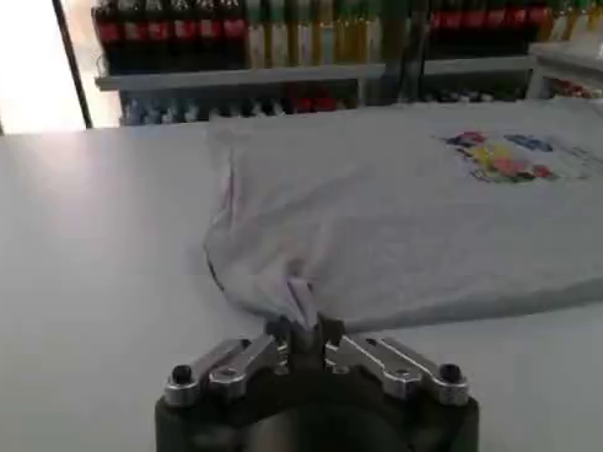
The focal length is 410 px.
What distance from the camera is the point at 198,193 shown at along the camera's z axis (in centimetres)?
37.3

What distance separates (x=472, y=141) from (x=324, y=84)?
1.092 m

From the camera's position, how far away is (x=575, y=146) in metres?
0.481

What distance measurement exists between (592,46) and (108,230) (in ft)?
4.226

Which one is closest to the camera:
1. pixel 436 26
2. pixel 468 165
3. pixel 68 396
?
pixel 68 396

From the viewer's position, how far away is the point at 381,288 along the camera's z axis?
26.1cm

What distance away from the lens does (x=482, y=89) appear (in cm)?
158.5

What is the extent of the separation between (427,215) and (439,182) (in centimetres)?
6.9

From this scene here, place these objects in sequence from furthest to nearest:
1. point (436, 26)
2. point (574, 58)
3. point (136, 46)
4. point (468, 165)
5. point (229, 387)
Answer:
1. point (436, 26)
2. point (136, 46)
3. point (574, 58)
4. point (468, 165)
5. point (229, 387)

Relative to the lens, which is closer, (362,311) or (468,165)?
(362,311)

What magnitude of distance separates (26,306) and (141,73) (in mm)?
1120

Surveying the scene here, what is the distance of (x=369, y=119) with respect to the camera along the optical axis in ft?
1.844

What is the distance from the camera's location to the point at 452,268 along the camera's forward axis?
0.280 meters

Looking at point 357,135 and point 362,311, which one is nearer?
point 362,311

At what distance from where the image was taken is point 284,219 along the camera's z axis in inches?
13.16

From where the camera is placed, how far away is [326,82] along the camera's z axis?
58.79 inches

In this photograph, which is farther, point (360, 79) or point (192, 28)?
point (360, 79)

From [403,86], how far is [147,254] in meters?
1.151

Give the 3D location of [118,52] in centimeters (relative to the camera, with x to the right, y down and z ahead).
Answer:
(-54.1, -51.3, 116.8)

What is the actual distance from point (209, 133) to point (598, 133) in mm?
483

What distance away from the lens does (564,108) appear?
1.975ft

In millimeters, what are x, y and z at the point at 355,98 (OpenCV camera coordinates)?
(194, -463, 1496)

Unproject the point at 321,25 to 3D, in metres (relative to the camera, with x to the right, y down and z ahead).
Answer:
(0.057, -0.604, 1.230)
